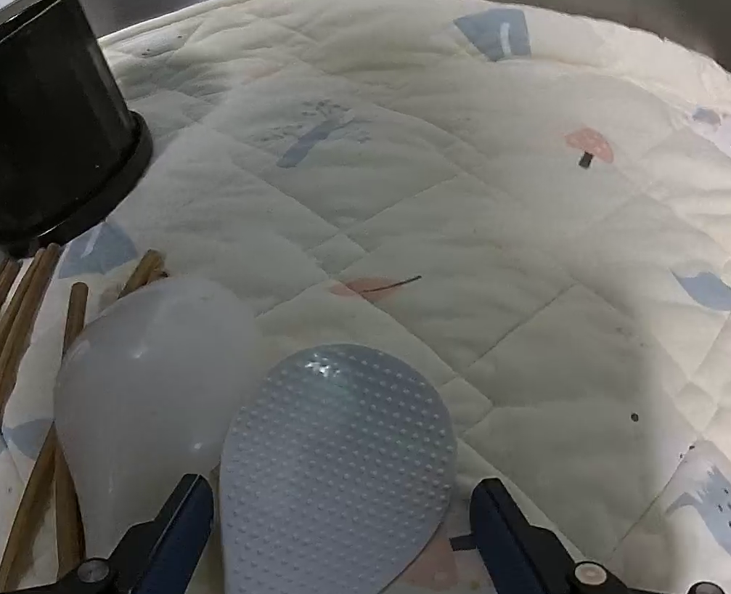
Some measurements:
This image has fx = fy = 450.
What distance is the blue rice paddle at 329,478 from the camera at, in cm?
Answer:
roughly 11.1cm
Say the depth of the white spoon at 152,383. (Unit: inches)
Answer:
roughly 5.1in
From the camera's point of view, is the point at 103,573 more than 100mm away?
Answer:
no
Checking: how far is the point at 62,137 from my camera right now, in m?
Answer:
roughly 0.160m
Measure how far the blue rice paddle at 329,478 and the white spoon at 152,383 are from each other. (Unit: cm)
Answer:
roughly 6.5cm
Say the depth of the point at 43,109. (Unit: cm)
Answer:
roughly 14.5cm
